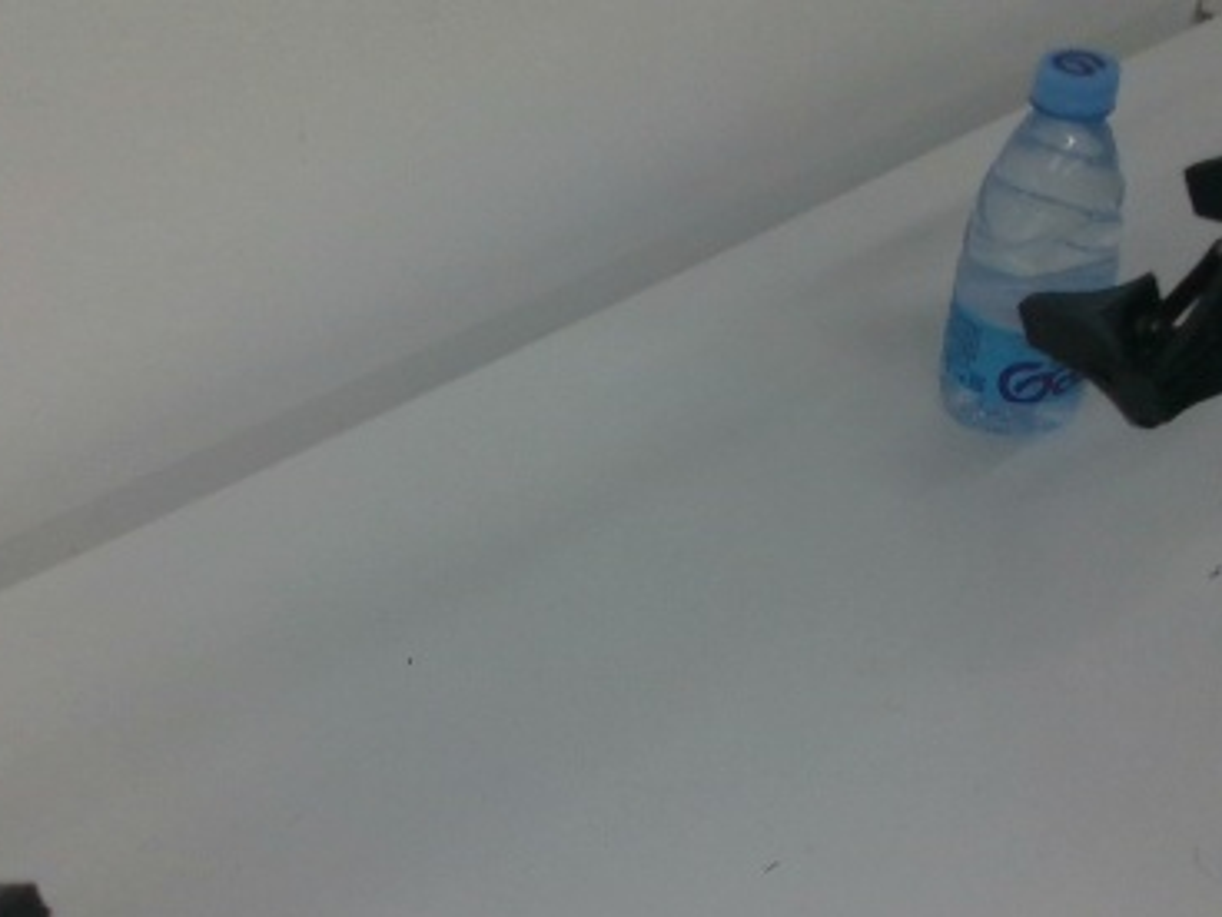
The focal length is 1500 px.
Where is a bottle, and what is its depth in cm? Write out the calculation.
Position in the image: (1041, 237)
Endpoints: (967, 226), (1117, 257)
Size in the image = sqrt((1117 - 967)**2 + (257 - 226)**2) = 153 px
Physical size ~ 6.0 cm
Distance from the camera = focal length * physical size / size in the image = 1500 * 6.0 / 153 = 58.8 cm
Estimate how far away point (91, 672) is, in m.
0.573
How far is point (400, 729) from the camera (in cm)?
54.8
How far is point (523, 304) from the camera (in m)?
0.758
